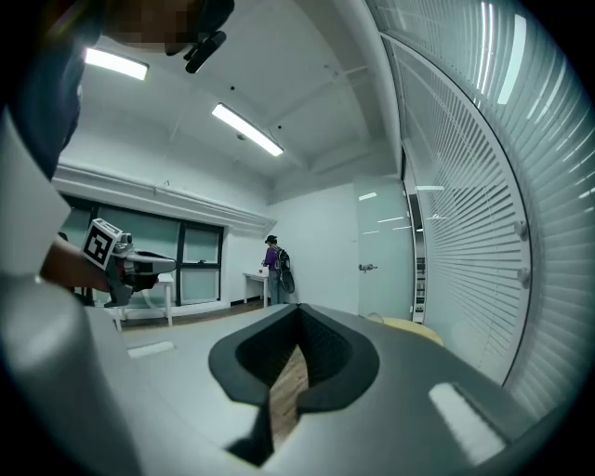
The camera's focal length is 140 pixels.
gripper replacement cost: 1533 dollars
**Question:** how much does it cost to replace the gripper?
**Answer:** replacing the gripper costs 1533 dollars.

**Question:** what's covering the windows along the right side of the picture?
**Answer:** white blinds

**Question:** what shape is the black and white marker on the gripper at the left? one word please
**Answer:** square

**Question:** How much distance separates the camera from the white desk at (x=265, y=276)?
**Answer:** 2.72 m

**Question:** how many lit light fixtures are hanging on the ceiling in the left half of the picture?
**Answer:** two

